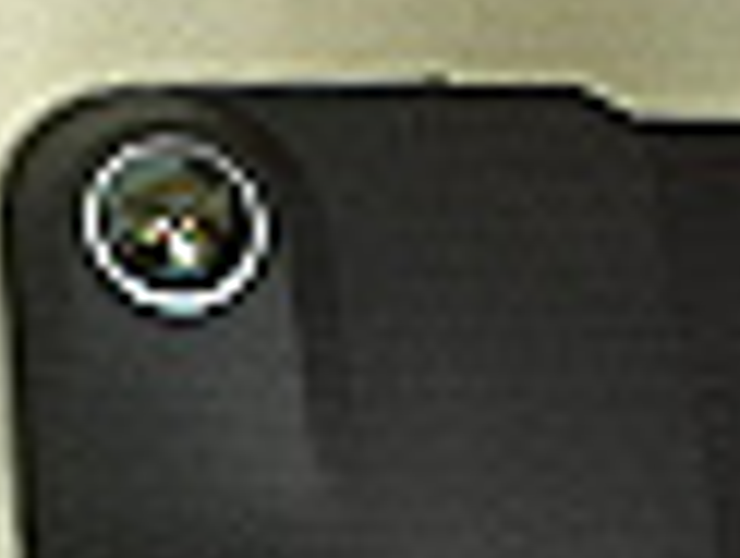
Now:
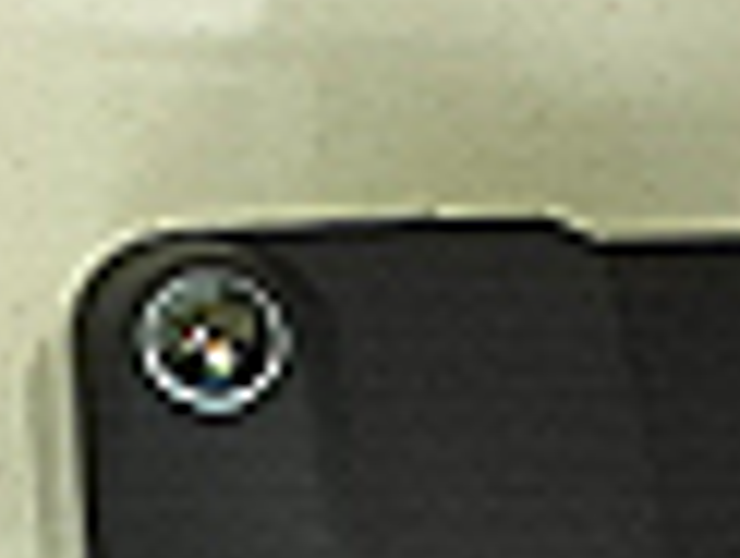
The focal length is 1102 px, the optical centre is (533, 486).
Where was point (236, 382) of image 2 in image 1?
[204, 280]
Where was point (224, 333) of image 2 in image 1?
[189, 218]
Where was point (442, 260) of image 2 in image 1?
[456, 130]
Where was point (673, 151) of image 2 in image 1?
[693, 18]
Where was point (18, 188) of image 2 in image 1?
out of view
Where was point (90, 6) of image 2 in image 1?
out of view
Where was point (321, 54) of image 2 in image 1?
out of view
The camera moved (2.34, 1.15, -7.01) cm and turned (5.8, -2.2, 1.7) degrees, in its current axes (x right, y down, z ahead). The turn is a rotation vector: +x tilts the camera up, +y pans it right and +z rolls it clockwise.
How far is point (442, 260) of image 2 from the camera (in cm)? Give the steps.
Match in image 1: (456, 130)
Lens distortion: small
Corrected for the turn = (456, 130) rotated by (-5.8, 2.2, -1.7) degrees = (491, 252)
Shift in x = 491 − 442 = 49 px
Pixels from centre = 491 − 533 = -42 px
Depth = (focal length × move right − pixels from centre × move ahead) / shift = (1102 × 2.34 − (-42) × (-7.01)) / 49 = (2578.68 − 294.42) / 49 = 2284.26 / 49 = 46.6 cm
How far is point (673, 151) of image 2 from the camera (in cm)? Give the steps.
Match in image 1: (693, 18)
Lens distortion: small
Corrected for the turn = (693, 18) rotated by (-5.8, 2.2, -1.7) degrees = (718, 137)
Shift in x = 718 − 673 = 45 px
Pixels from centre = 718 − 533 = 185 px
Depth = (focal length × move right − pixels from centre × move ahead) / shift = (1102 × 2.34 − 185 × (-7.01)) / 45 = (2578.68 − (-1296.85)) / 45 = 3875.53 / 45 = 86.1 cm
